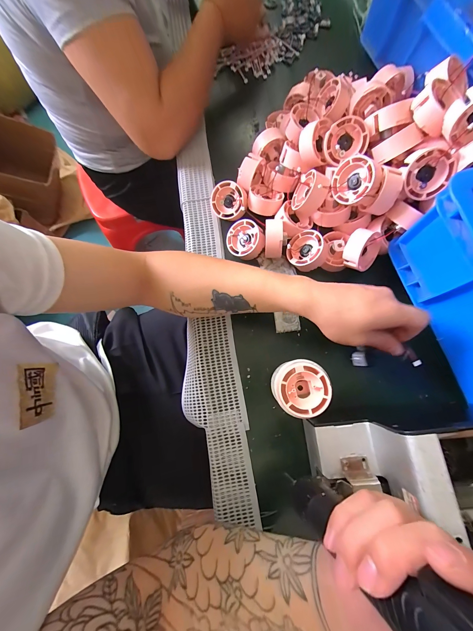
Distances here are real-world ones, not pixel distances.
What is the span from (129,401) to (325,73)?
2.183 ft

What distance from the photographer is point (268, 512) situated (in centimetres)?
31.2

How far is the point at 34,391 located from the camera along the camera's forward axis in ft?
0.816

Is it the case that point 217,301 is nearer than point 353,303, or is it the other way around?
point 353,303

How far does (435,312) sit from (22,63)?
74.5 cm

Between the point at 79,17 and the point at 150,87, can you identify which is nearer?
the point at 79,17

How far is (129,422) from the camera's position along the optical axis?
1.375 ft

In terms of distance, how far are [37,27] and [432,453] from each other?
0.660 m

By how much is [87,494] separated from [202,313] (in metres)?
0.258

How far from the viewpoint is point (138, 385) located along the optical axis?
428mm

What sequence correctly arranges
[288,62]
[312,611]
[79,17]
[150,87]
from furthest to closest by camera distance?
[288,62], [150,87], [79,17], [312,611]

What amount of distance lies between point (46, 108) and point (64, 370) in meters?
0.524

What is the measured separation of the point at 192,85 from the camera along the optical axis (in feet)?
1.248

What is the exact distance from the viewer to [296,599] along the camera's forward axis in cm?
19.6

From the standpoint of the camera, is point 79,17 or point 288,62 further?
point 288,62

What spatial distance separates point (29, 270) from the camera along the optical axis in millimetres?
217

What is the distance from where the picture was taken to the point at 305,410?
0.259m

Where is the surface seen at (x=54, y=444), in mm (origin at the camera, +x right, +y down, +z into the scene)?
(-198, 140, 268)

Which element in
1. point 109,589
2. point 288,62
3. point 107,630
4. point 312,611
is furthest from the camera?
point 288,62

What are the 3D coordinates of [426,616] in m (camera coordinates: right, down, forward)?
(0.084, 0.133, 0.109)

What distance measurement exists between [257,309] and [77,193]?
1.295m

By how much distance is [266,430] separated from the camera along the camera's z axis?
33.5cm

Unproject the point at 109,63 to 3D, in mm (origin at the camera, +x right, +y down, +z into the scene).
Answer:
(-183, -364, 356)
